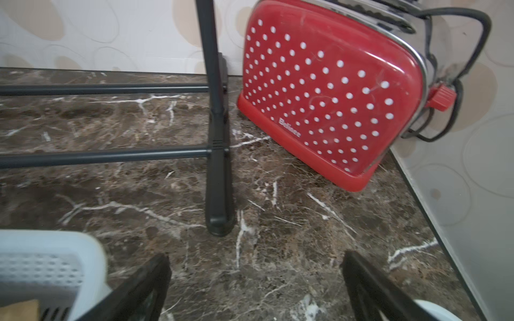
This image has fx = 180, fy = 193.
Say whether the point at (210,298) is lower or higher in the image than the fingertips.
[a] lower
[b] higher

a

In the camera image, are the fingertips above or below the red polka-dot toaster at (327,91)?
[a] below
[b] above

a

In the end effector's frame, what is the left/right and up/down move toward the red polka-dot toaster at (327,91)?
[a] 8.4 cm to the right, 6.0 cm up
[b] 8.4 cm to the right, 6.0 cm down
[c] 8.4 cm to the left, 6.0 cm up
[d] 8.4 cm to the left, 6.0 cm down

a

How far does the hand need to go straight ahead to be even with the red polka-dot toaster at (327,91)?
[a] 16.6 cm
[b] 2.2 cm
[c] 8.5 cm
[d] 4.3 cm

a

